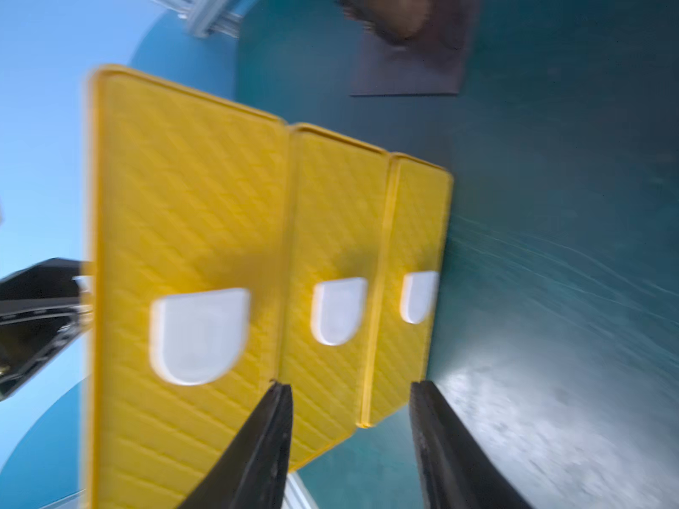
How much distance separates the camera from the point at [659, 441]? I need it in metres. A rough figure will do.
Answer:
Around 0.15 m.
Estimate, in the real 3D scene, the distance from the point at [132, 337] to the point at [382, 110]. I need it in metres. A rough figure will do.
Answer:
Around 0.28 m.
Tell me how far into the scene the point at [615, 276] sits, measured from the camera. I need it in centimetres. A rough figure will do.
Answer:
Around 16 cm.
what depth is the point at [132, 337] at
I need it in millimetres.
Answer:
Around 112 mm.
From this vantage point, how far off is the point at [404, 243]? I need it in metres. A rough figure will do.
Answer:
Around 0.20 m.
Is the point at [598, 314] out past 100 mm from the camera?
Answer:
Yes.
